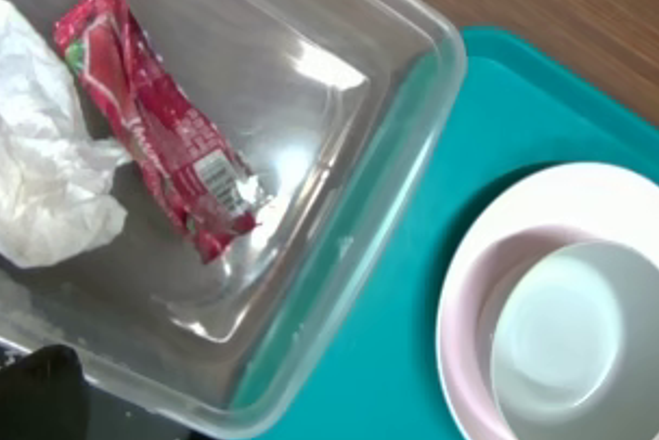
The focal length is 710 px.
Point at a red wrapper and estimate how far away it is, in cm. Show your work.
Position in the image: (200, 180)
Endpoints: (74, 7), (239, 236)
Size in the image = √((239 - 74)² + (236 - 7)²) = 282 px
True size ≈ 13.0 cm
Distance = focal length · true size / size in the image = 710 · 13.0 / 282 = 32.7 cm
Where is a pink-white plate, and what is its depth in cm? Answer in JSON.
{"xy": [582, 202], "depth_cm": 41.5}
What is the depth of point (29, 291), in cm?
31.7
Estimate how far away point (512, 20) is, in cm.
42.2
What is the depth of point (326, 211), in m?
0.37
